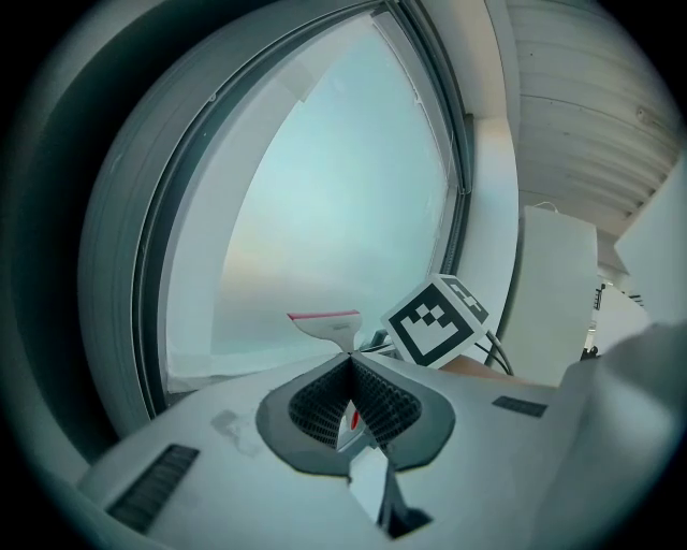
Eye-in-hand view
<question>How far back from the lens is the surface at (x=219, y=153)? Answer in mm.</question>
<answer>103</answer>
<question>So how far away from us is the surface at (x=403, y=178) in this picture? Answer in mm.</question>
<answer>349</answer>
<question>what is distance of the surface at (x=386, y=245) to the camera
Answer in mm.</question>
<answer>363</answer>
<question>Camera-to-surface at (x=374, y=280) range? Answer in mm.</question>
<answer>357</answer>
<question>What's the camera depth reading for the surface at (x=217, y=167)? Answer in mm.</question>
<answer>107</answer>
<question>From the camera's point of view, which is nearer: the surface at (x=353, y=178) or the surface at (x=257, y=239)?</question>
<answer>surface at (x=257, y=239)</answer>
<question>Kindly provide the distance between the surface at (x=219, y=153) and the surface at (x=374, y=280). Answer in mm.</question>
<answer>332</answer>
